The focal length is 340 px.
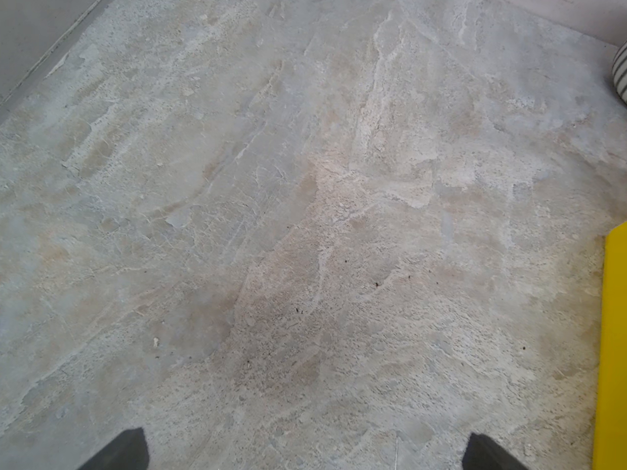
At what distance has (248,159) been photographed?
253 mm

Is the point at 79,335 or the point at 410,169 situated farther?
the point at 410,169

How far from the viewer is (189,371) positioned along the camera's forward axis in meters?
0.193

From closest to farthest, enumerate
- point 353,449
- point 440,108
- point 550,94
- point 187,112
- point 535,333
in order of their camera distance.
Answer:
point 353,449 → point 535,333 → point 187,112 → point 440,108 → point 550,94

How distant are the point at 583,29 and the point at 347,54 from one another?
0.965 ft

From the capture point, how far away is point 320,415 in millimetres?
193

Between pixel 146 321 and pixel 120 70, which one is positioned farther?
pixel 120 70

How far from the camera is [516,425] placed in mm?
205

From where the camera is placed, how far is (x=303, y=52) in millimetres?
304

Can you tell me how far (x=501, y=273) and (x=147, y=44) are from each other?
12.86 inches

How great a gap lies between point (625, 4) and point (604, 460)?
16.59 inches

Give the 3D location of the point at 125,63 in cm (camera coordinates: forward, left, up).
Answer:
(27.3, 15.0, 12.8)

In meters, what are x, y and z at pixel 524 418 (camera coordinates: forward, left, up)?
(0.207, -0.129, -0.105)

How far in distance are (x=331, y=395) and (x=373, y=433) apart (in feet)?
0.100

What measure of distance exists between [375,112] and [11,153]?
266mm

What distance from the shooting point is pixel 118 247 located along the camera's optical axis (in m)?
0.215

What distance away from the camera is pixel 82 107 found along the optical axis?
25.1 cm

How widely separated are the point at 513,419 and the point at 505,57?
0.309m

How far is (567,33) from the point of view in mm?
368

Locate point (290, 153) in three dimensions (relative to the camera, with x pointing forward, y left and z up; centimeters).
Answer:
(26.0, 1.8, 5.8)

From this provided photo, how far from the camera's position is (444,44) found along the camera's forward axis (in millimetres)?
334

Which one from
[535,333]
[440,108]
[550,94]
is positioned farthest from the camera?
[550,94]
